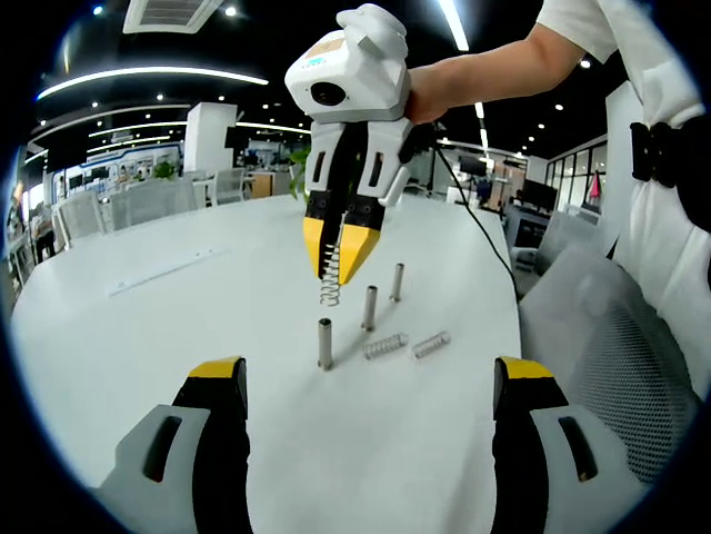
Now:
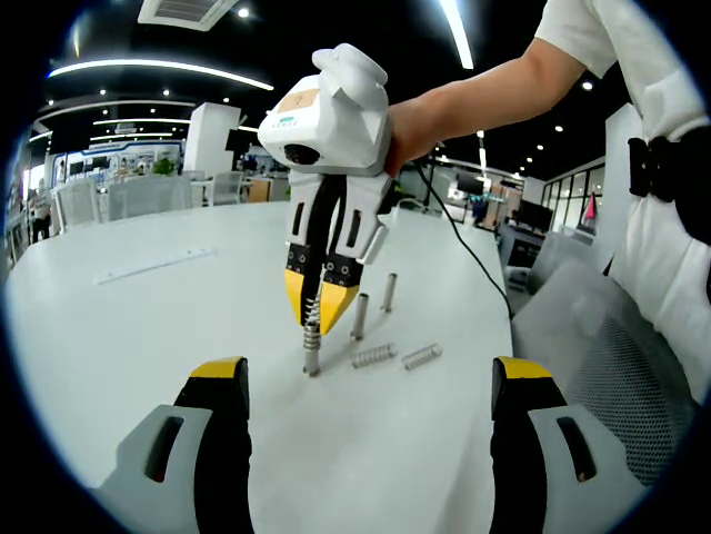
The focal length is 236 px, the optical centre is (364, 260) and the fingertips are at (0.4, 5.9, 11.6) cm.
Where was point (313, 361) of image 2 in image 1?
[327, 353]
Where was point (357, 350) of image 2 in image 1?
[368, 342]
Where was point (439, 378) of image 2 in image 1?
[448, 367]
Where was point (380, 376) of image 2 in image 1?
[391, 367]
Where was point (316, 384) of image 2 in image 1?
[328, 377]
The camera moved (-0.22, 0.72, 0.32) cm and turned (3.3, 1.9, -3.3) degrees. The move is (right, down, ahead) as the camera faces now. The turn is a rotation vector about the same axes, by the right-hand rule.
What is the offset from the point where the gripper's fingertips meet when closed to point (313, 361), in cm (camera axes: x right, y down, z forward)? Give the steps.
Same point in image 1: (327, 353)
Lens distortion: small
With the camera's turn undone = (327, 353) rotated by (-3.3, -1.9, 3.3) degrees = (312, 367)
Shift in y = 367 - 361 = 6 px, too small to triangulate
Depth by eye ≈ 19.6 cm
Right of the camera ≈ -4.6 cm
Down from the camera ≈ 9.1 cm
Offset = (right, down, depth) - fingertips = (-4.6, 9.1, 19.6) - (0.4, 5.9, 11.6) = (-5.0, 3.2, 8.0) cm
Between the fingers? no
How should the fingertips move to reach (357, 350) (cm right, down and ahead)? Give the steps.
Same point in image 1: (368, 342)
Lens distortion: small
With the camera's turn undone = (368, 342) rotated by (-3.3, -1.9, 3.3) degrees = (355, 357)
Shift in y = 357 - 350 = 7 px, too small to triangulate
Depth by eye ≈ 25.3 cm
Right of the camera ≈ -0.9 cm
Down from the camera ≈ 10.2 cm
Offset = (right, down, depth) - fingertips = (-0.9, 10.2, 25.3) - (0.4, 5.9, 11.6) = (-1.3, 4.3, 13.7) cm
Between the fingers? no
